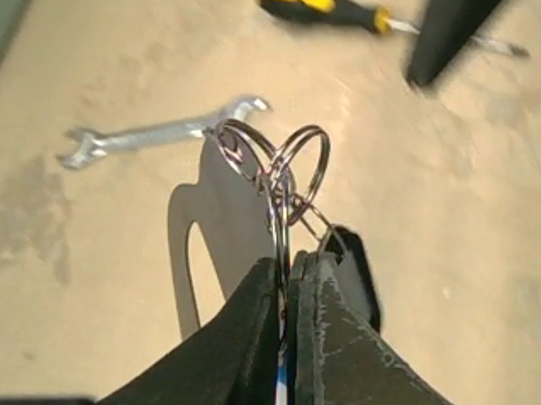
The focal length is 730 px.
(1) Distance of the spot at <65, 349> from the lens? Measure in cm.
Solution: ~51.8cm
(2) Estimate how far from the lens the spot at <184, 122> is. Measure in cm.
Solution: ~54.5cm
(3) From where the camera is, is the spot at <83, 107> the more distant one compared to the spot at <448, 197>? (Y/N)
Solution: Y
(4) whether the spot at <370, 188> is farther from the viewer than the spot at <180, 382>
(Y/N)
Solution: Y
(5) what is distance between the spot at <494, 236> and the spot at <180, 382>
Measure in cm.
Solution: ~37.3cm
(6) Measure the spot at <83, 107> to the spot at <448, 197>, straight line. Measure in cm.
Solution: ~30.4cm
(7) Q: distance between the spot at <184, 122> and the spot at <370, 188>? Measure in cm.
Solution: ~15.7cm
